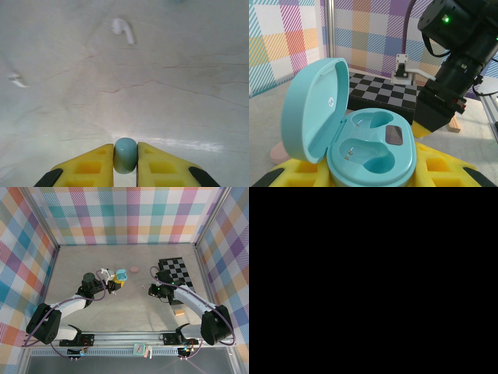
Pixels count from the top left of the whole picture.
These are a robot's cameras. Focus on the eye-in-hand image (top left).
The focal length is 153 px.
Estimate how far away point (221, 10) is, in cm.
12.8
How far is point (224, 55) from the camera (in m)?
0.133
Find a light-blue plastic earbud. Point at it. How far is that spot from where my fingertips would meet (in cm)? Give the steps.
Where the fingertips would meet: pixel (125, 151), depth: about 9.3 cm
Light-blue plastic earbud: pixel (125, 155), depth: about 8.2 cm
Ahead = object depth - fingertip depth = 8.2 - 9.3 = -1.1 cm
Right of the fingertips: about 0.0 cm
Down from the fingertips: about -0.2 cm
Distance = sqrt(ahead^2 + right^2 + down^2) = sqrt((-1.1)^2 + 0.0^2 + (-0.2)^2) = 1.1 cm
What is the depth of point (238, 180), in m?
0.145
